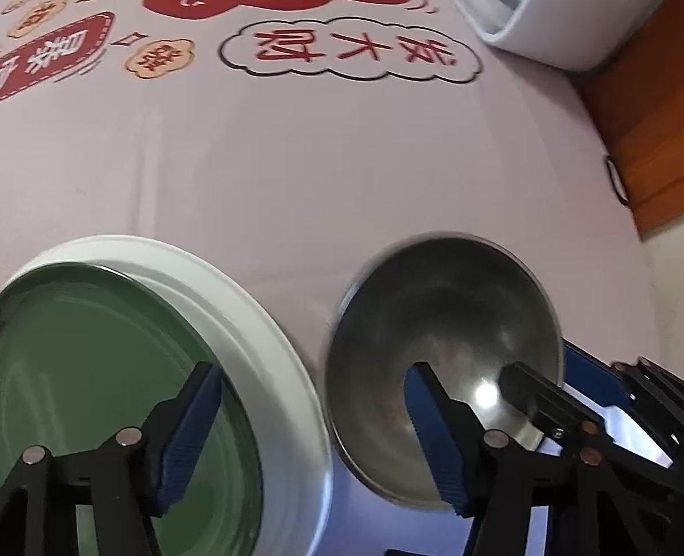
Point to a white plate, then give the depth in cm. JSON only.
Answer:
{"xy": [265, 350], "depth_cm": 15.0}

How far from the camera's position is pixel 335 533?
0.493 feet

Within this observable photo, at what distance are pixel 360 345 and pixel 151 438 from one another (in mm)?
81

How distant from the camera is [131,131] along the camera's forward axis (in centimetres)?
18.5

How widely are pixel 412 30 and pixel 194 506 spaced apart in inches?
14.48

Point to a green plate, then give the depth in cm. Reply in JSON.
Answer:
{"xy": [95, 378], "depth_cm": 11.7}

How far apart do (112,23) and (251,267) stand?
29.0 centimetres

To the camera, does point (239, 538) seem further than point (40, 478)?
Yes

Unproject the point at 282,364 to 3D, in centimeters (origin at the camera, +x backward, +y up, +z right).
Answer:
(-15.0, -3.9, -2.6)

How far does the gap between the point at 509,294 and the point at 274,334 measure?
106mm

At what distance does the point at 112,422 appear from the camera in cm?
11.5

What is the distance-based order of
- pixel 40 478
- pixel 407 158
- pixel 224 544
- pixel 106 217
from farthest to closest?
1. pixel 407 158
2. pixel 106 217
3. pixel 224 544
4. pixel 40 478

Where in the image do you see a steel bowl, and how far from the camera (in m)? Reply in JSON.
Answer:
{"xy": [441, 327], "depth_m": 0.145}

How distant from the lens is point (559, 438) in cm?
10.4

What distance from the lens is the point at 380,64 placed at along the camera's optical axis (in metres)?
0.232

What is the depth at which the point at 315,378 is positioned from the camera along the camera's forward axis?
0.169 meters

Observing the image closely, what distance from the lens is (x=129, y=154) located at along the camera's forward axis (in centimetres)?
18.1

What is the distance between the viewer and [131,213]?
17.3cm

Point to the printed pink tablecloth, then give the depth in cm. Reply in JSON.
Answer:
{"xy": [311, 151], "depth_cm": 20.2}

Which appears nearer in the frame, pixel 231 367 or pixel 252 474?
pixel 252 474

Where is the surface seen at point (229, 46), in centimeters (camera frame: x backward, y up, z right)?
(-21.6, 17.9, -8.2)
